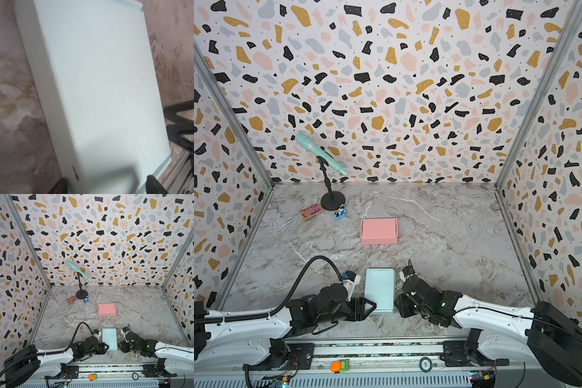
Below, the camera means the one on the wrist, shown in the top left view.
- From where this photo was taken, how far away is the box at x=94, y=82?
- 8.3 centimeters
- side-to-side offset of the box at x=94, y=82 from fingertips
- Left: 0.7 centimeters
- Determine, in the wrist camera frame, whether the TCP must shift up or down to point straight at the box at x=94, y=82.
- Up
